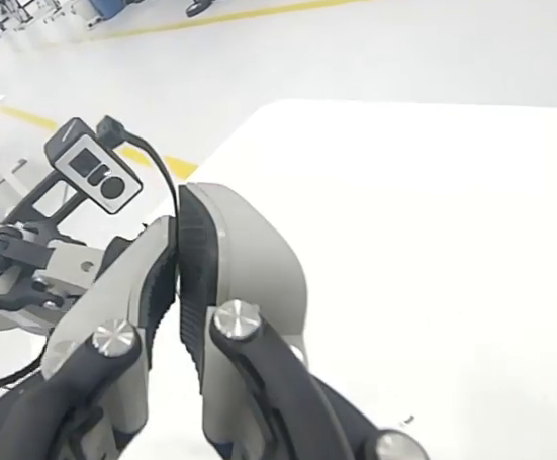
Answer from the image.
[request] In terms of depth, which comes first from the camera: the point at (208,206) or the point at (102,162)?
[reply] point at (208,206)
[request] Is the point at (308,135) or the point at (121,18) the nearer one?
[reply] point at (308,135)
[request] Depth of the point at (514,149) from the viewer? Report lengths in mm. No need to be exact.
[reply] 535
